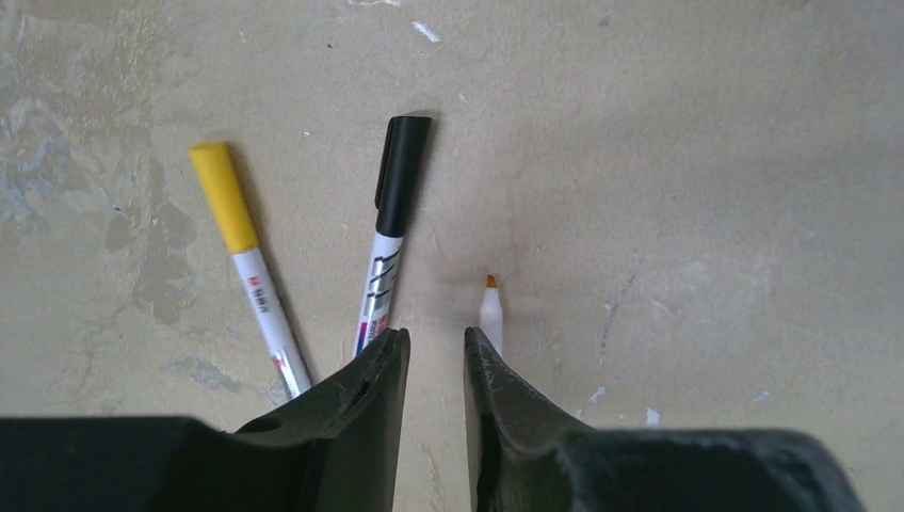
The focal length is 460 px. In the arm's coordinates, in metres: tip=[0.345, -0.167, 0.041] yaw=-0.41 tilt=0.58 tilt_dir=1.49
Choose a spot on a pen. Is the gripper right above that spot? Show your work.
Pen: at (211, 160)
Spot straight below the gripper: (453, 304)
Error right in the picture ≈ -0.088 m
Error up in the picture ≈ 0.052 m
Picture right, in the arm's axes = (cos(yaw), sin(yaw)) = (cos(-0.41), sin(-0.41)) = (0.917, -0.399)
Picture up, in the arm's axes = (-sin(yaw), cos(yaw)) = (0.399, 0.917)
Move = error right * picture right + error up * picture up = -0.088 * (0.917, -0.399) + 0.052 * (0.399, 0.917) = (-0.060, 0.083) m
New position = tip + move = (0.345, -0.167) + (-0.060, 0.083) = (0.285, -0.084) m
Distance to move = sqrt((-0.060)^2 + 0.083^2) = 0.102 m
Lined up (within 0.02 m)? 0.102 >= 0.02, so no
